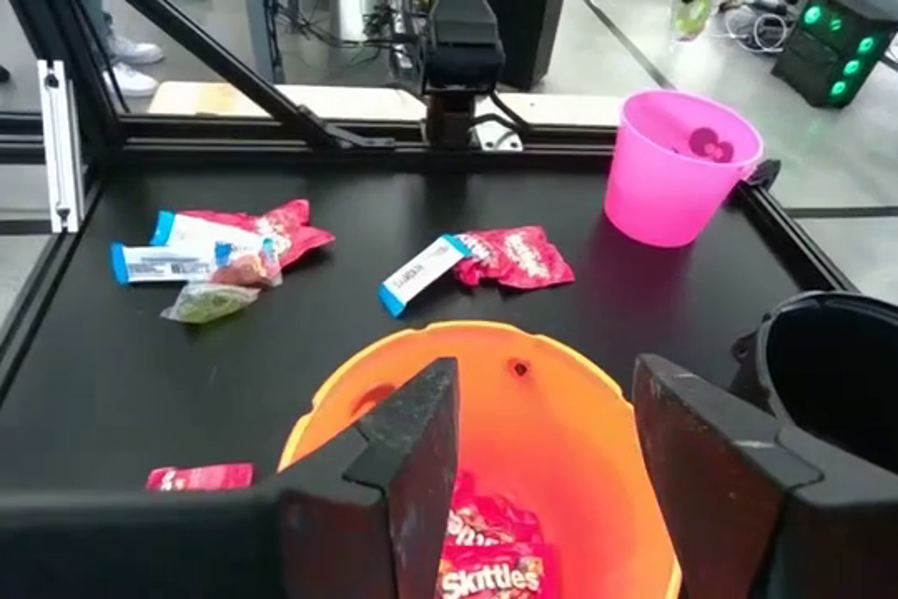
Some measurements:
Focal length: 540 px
Lining up the fingers on the orange bucket at (549,443) means moving them 22 millimetres right and 141 millimetres down.
In the left-right direction, the black bucket at (863,373) is displaced from the claw by 257 millimetres right.
Relative to the camera, the black bucket at (863,373) sits at a depth of 390 millimetres.
Counting only the direction the gripper points, the orange bucket at (549,443) is ahead of the jaw tips by 179 millimetres.
